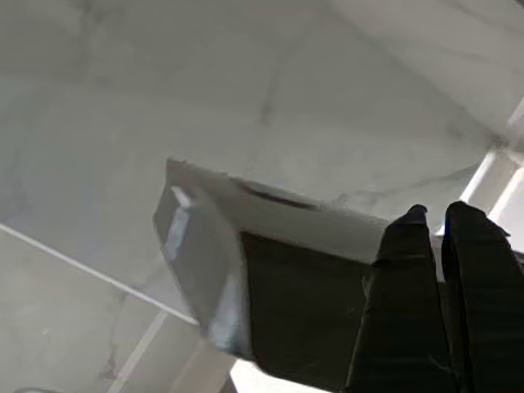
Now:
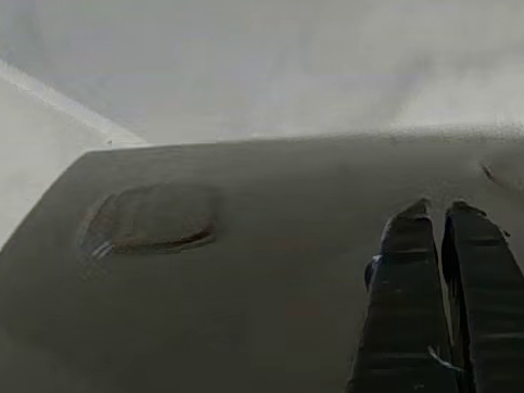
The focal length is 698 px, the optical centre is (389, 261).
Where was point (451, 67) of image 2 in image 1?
[363, 200]
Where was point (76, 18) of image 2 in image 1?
[50, 170]
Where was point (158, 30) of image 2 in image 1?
[120, 178]
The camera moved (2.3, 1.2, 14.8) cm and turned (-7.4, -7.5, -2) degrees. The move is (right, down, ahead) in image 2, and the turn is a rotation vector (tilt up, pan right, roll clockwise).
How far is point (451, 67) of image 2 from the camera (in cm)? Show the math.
Match in image 1: (363, 200)
Lens distortion: small
Corrected for the turn = (363, 200) rotated by (7.4, 7.5, 2) degrees = (459, 108)
Shift in y = 108 - 67 = 41 px
Pixels from centre = 108 - 261 = -153 px
Depth = (focal length * move down - pixels from centre * move ahead) / shift = (698 * 1.2 - (-153) * 14.8) / 41 = (837.6 - (-2264.4)) / 41 = 3102 / 41 = 75.7 cm
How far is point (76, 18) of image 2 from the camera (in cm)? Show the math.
Match in image 1: (50, 170)
Lens distortion: small
Corrected for the turn = (50, 170) rotated by (7.4, 7.5, 2) degrees = (155, 73)
Shift in x = 155 - 76 = 79 px
Pixels from centre = 155 - 389 = -234 px
Depth = (focal length * move right - pixels from centre * move ahead) / shift = (698 * 2.3 - (-234) * 14.8) / 79 = (1605.4 - (-3463.2)) / 79 = 5068.6 / 79 = 64.2 cm
